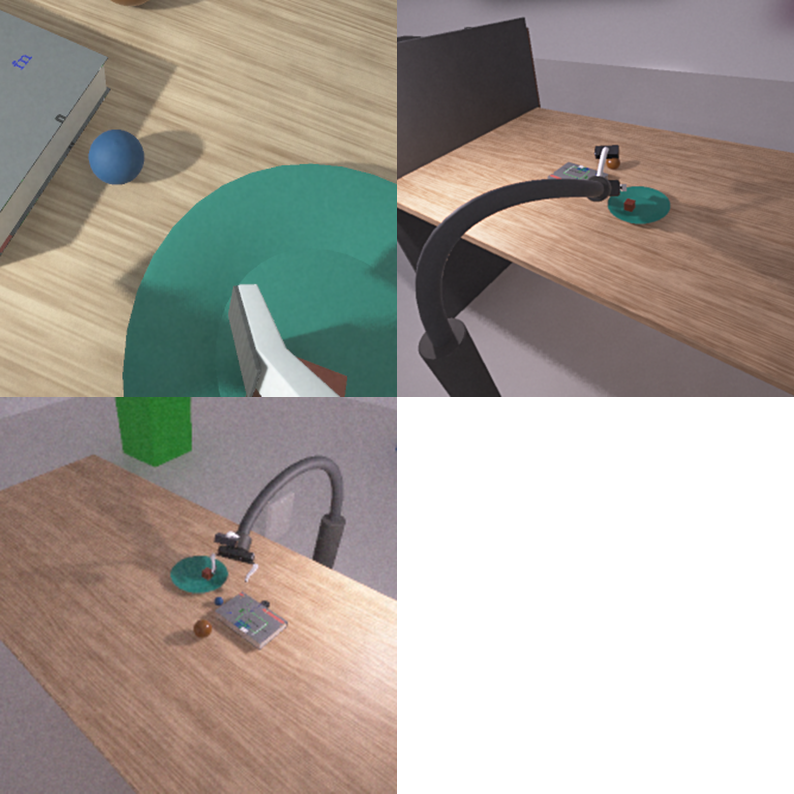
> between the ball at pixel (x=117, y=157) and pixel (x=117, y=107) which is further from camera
Pixel (x=117, y=107), it's more distant.
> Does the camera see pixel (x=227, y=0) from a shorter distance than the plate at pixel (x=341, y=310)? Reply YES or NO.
NO
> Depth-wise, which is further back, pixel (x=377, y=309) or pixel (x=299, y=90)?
My answer is pixel (x=299, y=90).
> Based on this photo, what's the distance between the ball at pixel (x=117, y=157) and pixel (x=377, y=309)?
Around 14.5 cm.
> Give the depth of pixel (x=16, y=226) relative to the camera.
Depth: 15.7 cm.
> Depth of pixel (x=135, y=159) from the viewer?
The depth is 15.8 cm.
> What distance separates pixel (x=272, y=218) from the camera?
Estimated at 17.4 cm.
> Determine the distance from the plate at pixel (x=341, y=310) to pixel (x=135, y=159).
My estimate is 12.2 cm.
